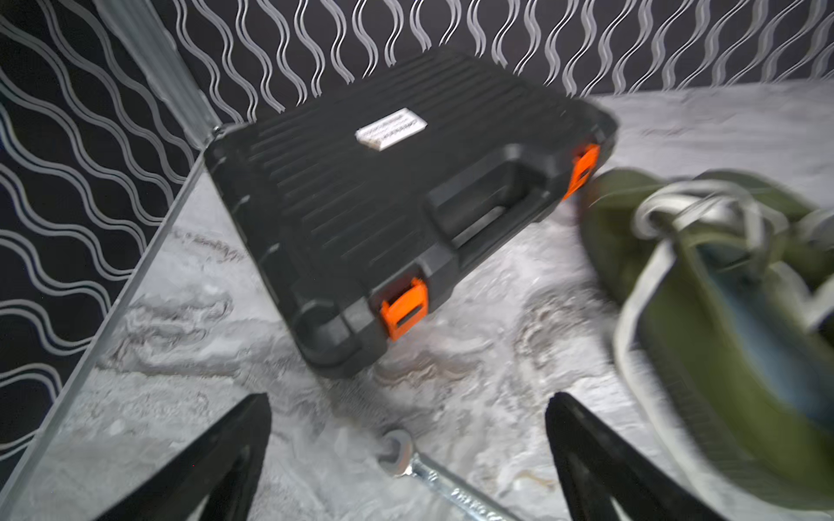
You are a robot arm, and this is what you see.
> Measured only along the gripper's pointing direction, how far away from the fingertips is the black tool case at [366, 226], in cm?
Approximately 14.7 cm.
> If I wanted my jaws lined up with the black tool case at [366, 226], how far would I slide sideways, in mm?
From here, 34 mm to the left.
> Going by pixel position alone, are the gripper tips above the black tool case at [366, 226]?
No.
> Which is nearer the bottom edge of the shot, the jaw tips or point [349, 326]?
The jaw tips are nearer the bottom of the shot than point [349, 326].
